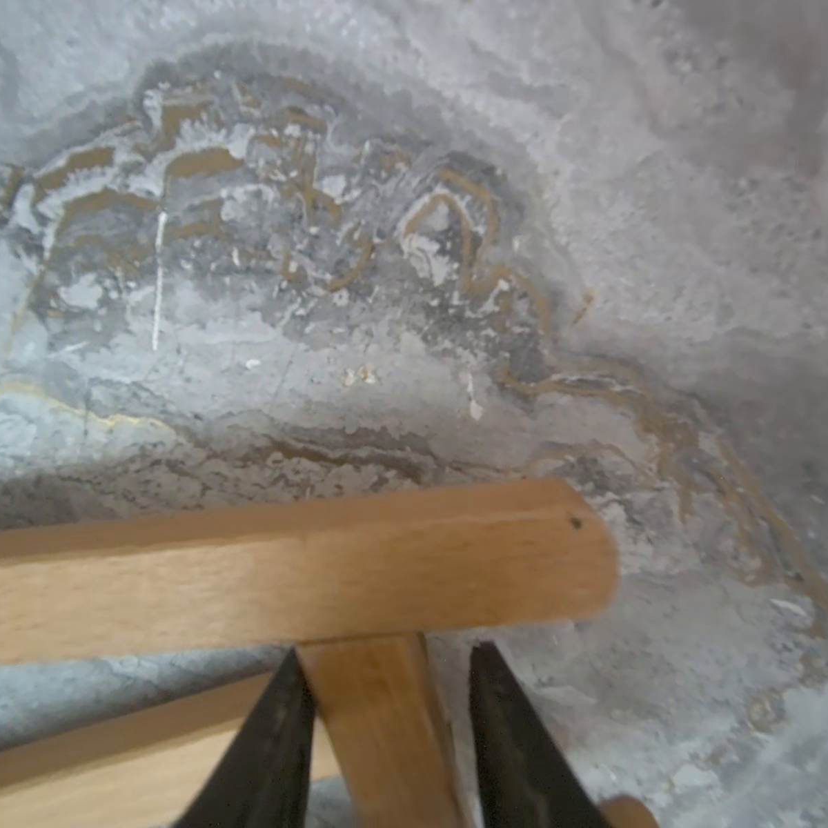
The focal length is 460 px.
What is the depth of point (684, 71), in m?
0.093
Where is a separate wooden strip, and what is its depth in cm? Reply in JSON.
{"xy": [370, 677], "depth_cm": 8.2}
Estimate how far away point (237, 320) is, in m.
0.099
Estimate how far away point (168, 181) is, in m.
0.094
